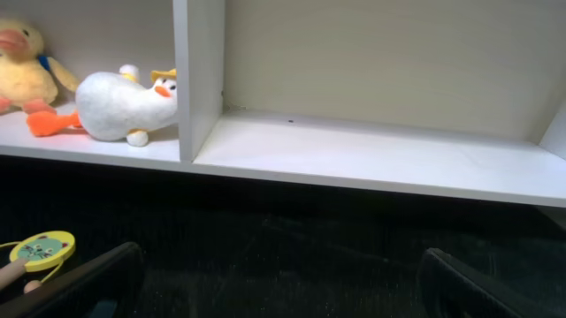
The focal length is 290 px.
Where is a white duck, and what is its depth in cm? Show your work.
Position in the image: (125, 109)
Endpoints: (99, 139), (106, 73)
Apparent size = sqrt((106 - 99)^2 + (139 - 73)^2) = 66 px
Actual size ≈ 7.2 cm
Depth = focal length * actual size / apparent size = 290 * 7.2 / 66 = 31.6 cm
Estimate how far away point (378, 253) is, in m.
0.35
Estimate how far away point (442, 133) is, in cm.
46.3
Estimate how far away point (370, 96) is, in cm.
45.6
